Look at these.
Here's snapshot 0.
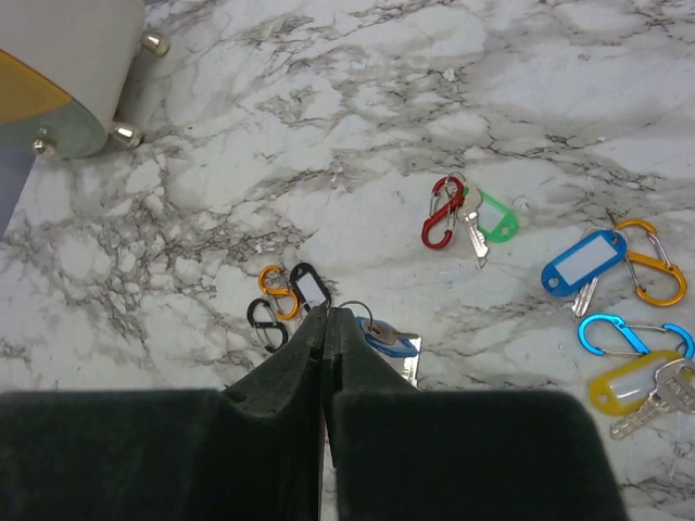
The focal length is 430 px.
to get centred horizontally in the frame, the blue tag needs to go left.
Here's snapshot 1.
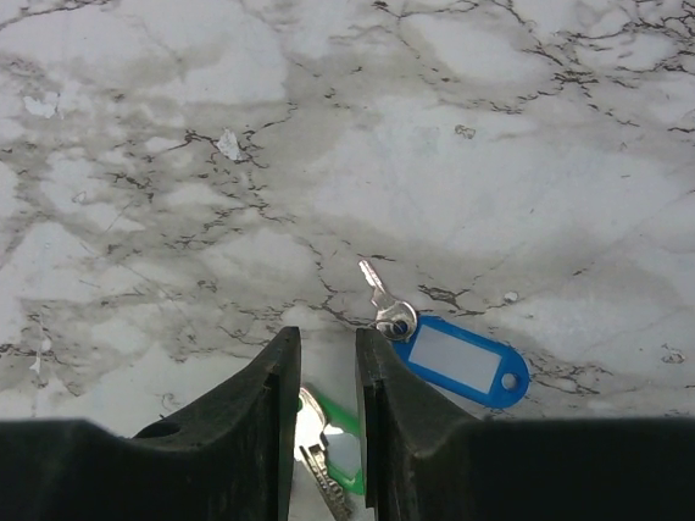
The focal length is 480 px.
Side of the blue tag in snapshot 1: right.
